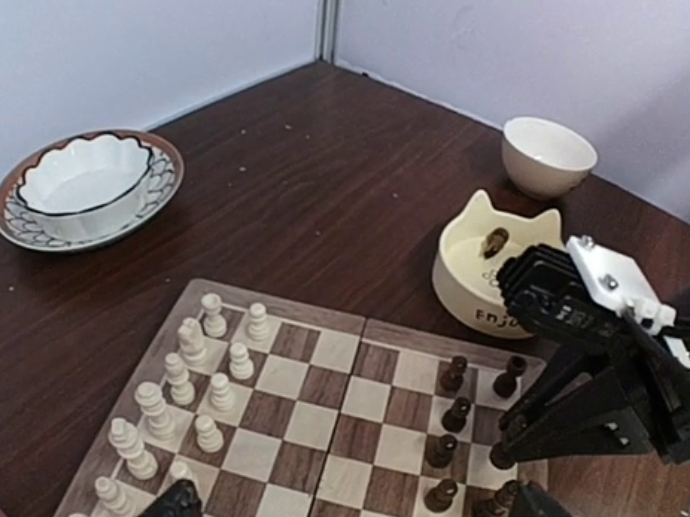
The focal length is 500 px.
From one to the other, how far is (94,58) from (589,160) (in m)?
0.598

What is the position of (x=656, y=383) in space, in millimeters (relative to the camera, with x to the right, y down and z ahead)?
(137, 56, 188)

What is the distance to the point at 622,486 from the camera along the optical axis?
0.303m

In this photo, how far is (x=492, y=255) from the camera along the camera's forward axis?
0.460 metres

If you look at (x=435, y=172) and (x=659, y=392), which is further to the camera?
(x=435, y=172)

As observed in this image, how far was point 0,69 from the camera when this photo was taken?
0.424m

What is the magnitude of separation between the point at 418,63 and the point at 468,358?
584mm

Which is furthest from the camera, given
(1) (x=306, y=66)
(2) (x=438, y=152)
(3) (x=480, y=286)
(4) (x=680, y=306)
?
(1) (x=306, y=66)

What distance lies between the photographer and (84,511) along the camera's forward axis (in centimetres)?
24.5

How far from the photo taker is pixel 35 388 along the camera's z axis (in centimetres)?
32.5

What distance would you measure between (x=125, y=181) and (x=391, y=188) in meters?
0.285

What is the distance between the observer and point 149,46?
0.571 meters

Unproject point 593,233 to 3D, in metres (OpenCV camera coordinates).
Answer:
(0.283, -0.028, 0.523)

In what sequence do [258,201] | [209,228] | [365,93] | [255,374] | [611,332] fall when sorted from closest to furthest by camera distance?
1. [611,332]
2. [255,374]
3. [209,228]
4. [258,201]
5. [365,93]

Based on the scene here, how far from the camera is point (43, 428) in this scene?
0.302m

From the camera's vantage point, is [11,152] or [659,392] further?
[11,152]

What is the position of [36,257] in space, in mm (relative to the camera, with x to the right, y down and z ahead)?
(-298, 0, 424)

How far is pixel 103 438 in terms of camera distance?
282 millimetres

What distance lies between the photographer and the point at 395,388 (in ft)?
1.086

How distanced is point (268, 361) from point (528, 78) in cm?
57.9

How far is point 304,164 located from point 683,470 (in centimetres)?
49.0

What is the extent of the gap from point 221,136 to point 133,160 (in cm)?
14.8

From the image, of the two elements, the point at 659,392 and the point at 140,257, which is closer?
the point at 659,392
